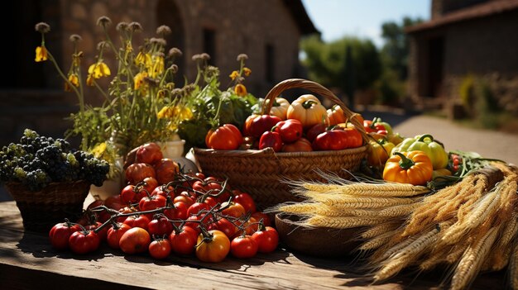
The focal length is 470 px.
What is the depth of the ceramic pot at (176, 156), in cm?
245.9
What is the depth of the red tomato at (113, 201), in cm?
201.4
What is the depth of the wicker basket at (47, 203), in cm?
197.8
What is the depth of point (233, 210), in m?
1.870
